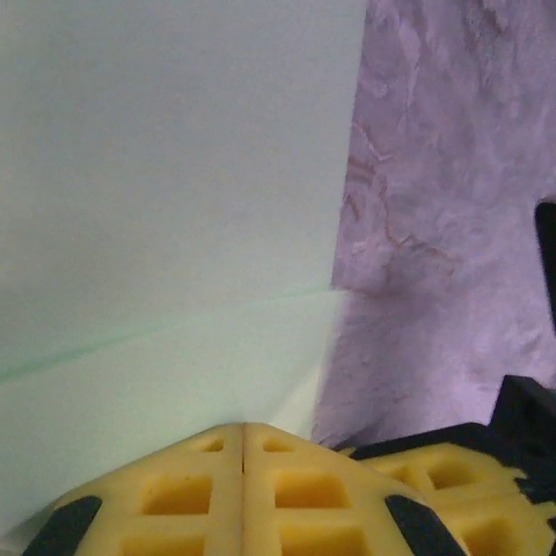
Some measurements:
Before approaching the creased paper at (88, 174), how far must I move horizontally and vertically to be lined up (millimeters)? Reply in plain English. That's 20 mm to the left and 59 mm up.
